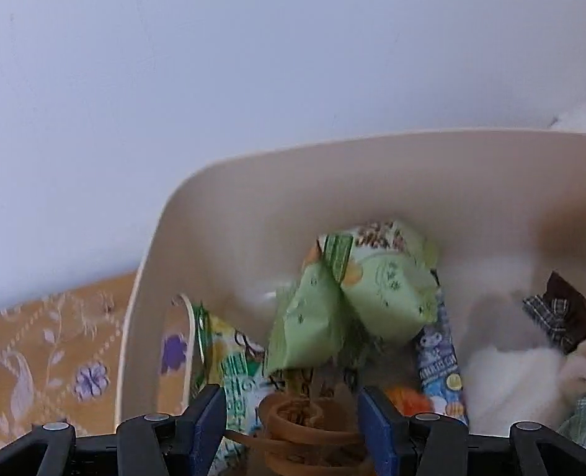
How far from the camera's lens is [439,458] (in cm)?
7.0

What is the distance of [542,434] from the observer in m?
0.07

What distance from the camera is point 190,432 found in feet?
0.29

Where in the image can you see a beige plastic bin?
(295, 159)

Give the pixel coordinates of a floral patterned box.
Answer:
(41,370)

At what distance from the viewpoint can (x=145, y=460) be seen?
69 mm

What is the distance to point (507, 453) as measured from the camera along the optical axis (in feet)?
0.24

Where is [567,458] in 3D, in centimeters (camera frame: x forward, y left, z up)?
(6.2, -6.7, -5.0)

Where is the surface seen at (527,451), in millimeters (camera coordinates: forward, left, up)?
(67, -56, -48)

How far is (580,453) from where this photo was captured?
0.200 ft

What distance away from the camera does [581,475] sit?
0.186ft

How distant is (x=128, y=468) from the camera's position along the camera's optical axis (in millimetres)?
66
